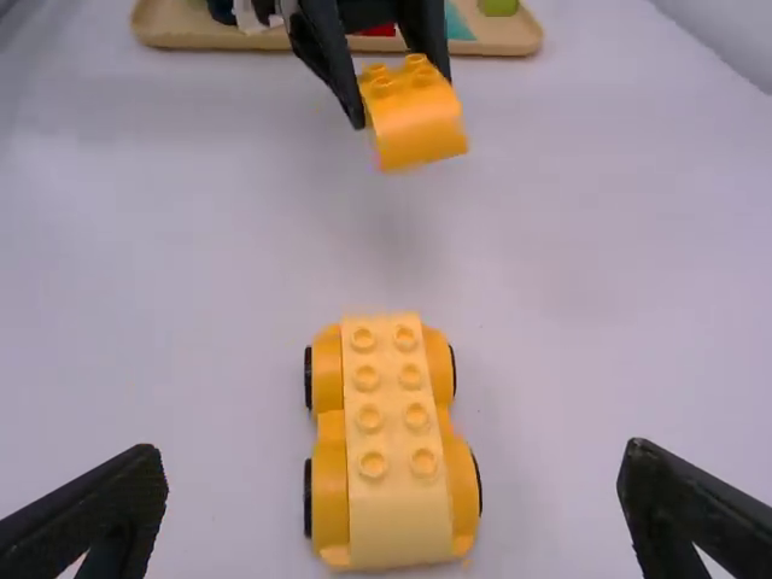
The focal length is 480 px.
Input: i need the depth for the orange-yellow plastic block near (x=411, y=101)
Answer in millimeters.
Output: Relative to the camera, the orange-yellow plastic block near (x=411, y=101) sits at a depth of 169 mm.
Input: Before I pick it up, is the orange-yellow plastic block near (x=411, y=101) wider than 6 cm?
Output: No.
